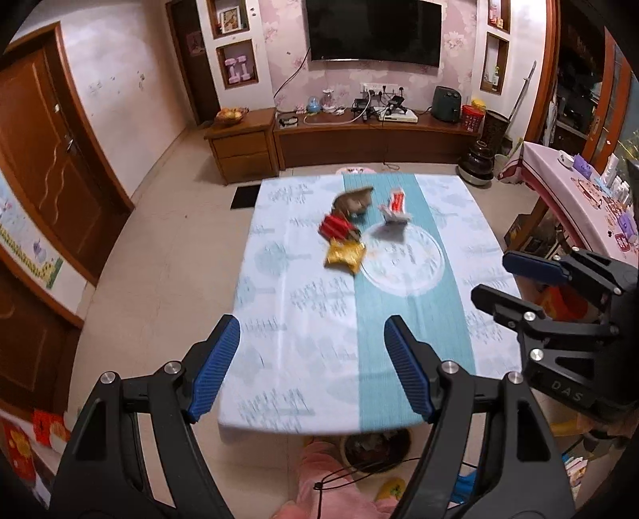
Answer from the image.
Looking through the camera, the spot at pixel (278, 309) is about 0.46m away.
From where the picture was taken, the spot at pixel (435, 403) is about 0.06m away.
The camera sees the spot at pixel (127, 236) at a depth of 1.60m.
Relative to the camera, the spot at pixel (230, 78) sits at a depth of 1.49m.
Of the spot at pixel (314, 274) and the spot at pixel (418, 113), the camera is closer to the spot at pixel (314, 274).
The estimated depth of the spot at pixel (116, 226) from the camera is 1.68m.
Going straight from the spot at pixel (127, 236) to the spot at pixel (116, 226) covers 0.27m.
